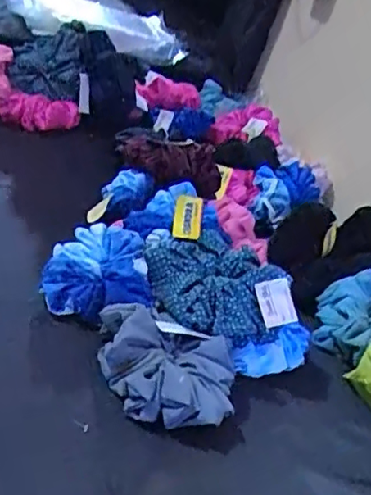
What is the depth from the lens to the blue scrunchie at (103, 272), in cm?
59.7
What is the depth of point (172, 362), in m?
0.477
